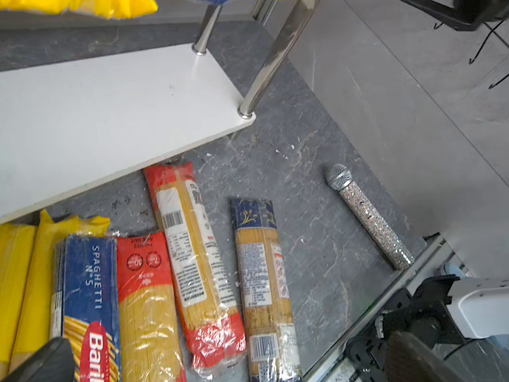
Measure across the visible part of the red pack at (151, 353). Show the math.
True size ~ 6.9 cm
Opposite edges: (121, 355), (181, 353)
Size in the image = sqrt((181 - 121)**2 + (355 - 353)**2) = 60 px
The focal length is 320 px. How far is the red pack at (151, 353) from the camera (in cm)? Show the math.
Distance = focal length * true size / size in the image = 320 * 6.9 / 60 = 36.8 cm
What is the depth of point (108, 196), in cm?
49.0
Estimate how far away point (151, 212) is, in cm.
50.6
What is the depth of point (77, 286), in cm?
35.6
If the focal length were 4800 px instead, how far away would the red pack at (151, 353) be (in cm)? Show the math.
Distance = focal length * true size / size in the image = 4800 * 6.9 / 60 = 552.0 cm
